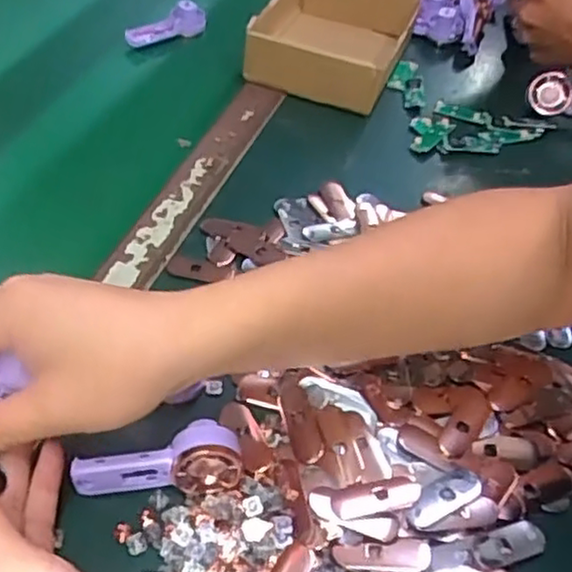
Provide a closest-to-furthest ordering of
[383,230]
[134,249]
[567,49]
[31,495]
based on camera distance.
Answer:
[31,495], [383,230], [134,249], [567,49]

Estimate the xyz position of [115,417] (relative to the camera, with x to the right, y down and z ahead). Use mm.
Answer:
(-80, 62, 318)

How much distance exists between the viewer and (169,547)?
0.373 m

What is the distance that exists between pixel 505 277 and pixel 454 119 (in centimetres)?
30.7

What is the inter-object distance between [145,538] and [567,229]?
0.286 m

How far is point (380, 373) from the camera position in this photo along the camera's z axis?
1.473 feet

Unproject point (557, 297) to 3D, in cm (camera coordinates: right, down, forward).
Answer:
(15.1, 0.6, 40.0)

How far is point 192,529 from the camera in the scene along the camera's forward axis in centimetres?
37.9

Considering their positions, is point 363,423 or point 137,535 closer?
point 137,535

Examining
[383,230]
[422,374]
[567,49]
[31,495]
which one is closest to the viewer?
[31,495]

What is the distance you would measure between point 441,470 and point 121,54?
1.696 feet

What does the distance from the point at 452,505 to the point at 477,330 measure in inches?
3.93

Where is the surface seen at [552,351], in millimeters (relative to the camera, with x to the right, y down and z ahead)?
(183, 45, 494)

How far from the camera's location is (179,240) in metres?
0.528

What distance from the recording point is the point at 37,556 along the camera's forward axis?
0.930 feet

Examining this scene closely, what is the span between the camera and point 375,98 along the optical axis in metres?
0.645

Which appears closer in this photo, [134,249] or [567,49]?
[134,249]

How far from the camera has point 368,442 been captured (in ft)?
1.372

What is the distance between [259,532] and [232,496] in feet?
0.082

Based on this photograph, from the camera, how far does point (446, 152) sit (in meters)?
0.632

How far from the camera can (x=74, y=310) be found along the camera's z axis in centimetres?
31.2

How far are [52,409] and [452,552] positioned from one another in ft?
0.748

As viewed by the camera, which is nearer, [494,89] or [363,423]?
[363,423]
